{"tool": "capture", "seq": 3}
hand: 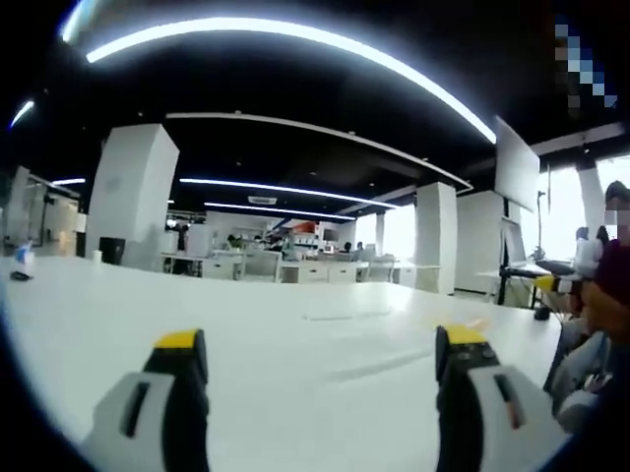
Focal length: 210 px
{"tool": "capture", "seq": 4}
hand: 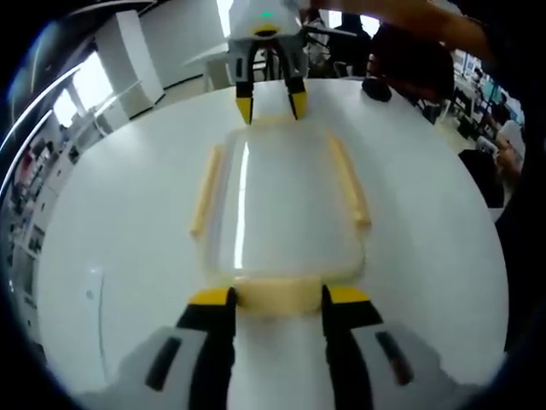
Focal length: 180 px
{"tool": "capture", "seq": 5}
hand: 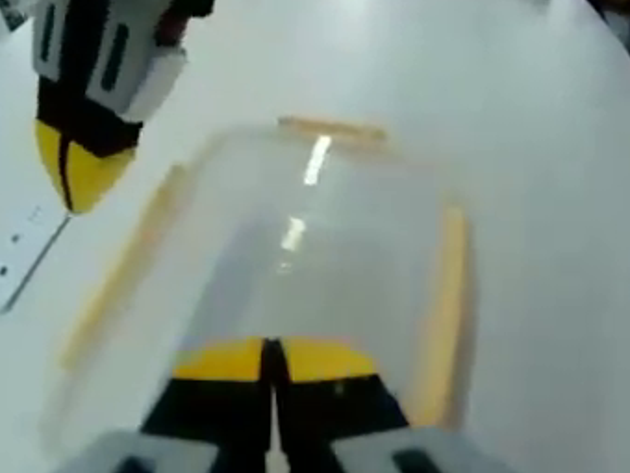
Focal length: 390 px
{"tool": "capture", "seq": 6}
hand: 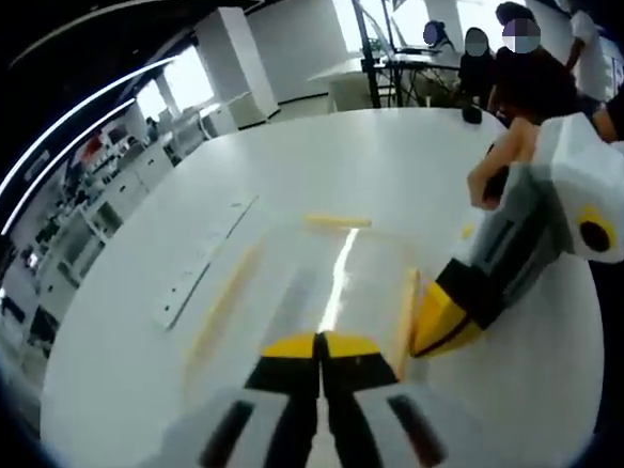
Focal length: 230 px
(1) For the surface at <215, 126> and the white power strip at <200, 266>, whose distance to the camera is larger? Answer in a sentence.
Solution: I think the surface at <215, 126>.
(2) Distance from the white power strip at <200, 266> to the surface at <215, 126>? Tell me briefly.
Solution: Straight line: 266.2 cm.
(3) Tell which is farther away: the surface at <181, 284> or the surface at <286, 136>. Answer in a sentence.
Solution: My answer is the surface at <286, 136>.
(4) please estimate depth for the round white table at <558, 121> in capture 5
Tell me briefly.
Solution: Estimated at 30.0 cm.
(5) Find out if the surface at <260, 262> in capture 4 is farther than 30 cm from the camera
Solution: No.
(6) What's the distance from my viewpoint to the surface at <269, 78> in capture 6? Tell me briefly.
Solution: 400.8 cm.
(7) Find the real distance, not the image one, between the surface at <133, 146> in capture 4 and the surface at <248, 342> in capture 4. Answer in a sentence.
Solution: It's about 42.1 cm.
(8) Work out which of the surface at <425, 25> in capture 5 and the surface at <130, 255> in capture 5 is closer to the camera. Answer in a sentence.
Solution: It looks like the surface at <130, 255> in capture 5 is nearer.
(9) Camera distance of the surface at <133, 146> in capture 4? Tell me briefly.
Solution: About 29.1 cm from the camera.
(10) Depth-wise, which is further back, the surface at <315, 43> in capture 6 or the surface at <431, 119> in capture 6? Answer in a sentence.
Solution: The surface at <315, 43> in capture 6 is the farther one.
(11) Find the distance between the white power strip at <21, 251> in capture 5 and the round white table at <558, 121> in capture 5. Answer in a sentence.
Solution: They're about 48.5 cm apart.
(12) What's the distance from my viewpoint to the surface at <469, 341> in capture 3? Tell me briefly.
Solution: Estimated at 7.1 cm.
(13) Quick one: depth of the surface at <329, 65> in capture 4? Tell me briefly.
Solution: 121.6 cm.
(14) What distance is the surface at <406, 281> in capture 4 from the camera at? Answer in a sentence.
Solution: It's 11.5 cm away.
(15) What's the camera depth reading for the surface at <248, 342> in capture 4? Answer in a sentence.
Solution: The camera is 10.5 cm from the surface at <248, 342> in capture 4.
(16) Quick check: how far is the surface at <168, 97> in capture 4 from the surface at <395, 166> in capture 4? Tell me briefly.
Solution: approx 410.9 cm
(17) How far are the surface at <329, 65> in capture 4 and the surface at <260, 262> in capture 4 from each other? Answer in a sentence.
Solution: I'd say 175.7 cm.
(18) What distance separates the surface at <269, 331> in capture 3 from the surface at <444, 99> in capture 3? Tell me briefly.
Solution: Straight line: 255.0 cm.
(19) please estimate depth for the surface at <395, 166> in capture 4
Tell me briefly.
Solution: Roughly 18.5 cm from the viewpoint.
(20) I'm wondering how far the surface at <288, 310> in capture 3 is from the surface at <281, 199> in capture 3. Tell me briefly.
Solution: About 507.3 cm apart.
